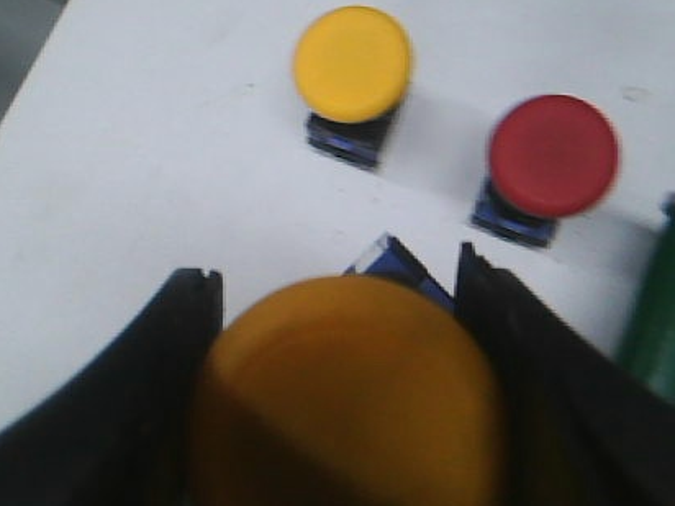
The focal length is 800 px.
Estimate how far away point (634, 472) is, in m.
0.07
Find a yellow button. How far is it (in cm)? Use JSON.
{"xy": [349, 428], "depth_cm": 9.4}
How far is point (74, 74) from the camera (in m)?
0.34
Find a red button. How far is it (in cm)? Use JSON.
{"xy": [549, 158], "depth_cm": 23.6}
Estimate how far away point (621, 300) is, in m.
0.29
